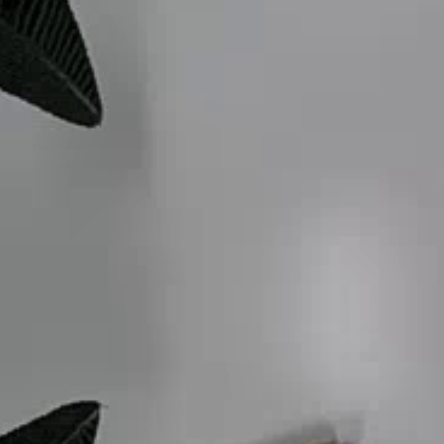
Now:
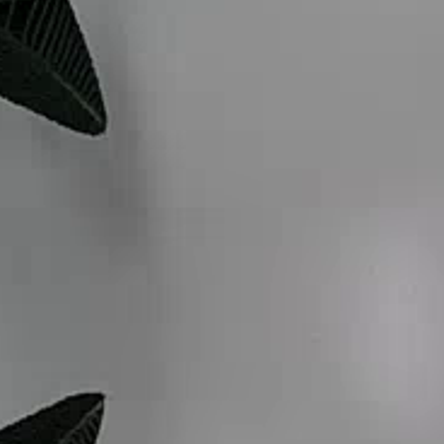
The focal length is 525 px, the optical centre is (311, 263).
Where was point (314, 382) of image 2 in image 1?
[260, 374]
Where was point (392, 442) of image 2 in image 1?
[329, 426]
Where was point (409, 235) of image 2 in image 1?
[341, 246]
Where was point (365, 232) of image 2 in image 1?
[303, 244]
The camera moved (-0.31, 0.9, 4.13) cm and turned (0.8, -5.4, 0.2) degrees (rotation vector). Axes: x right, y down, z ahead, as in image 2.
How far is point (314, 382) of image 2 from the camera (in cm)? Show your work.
Match in image 1: (260, 374)
Lens distortion: small
Without the rotation = (260, 374) rotated by (-0.8, 5.4, -0.2) degrees = (310, 381)
Disparity in x = 310 − 314 = -4 px, too small to triangulate
Depth ≈ 28.8 cm
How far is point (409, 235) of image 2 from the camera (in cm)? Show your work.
Match in image 1: (341, 246)
Lens distortion: small
Without the rotation = (341, 246) rotated by (-0.8, 5.4, -0.2) degrees = (391, 253)
Disparity in x = 391 − 409 = -18 px
Pixels from centre = 391 − 311 = 80 px
Depth = (focal length × move right − pixels from centre × move ahead) ÷ disparity = (525 × (-0.31) − 80 × 4.13) ÷ (-18) = (-162.75 − 330.4) ÷ (-18) = -493.15 ÷ (-18) = 27.4 cm
